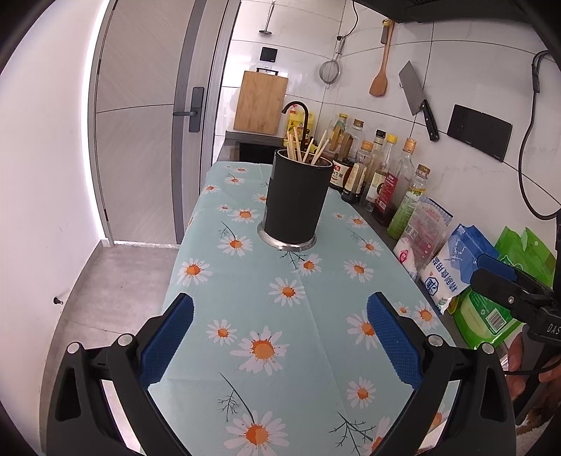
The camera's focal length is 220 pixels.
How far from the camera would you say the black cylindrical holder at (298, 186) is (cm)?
33.8 centimeters
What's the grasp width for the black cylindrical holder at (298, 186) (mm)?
100 millimeters
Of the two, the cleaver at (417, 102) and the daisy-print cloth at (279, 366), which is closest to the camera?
the daisy-print cloth
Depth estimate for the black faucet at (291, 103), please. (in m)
0.923 meters
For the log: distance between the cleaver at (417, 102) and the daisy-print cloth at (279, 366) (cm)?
68.7 centimeters
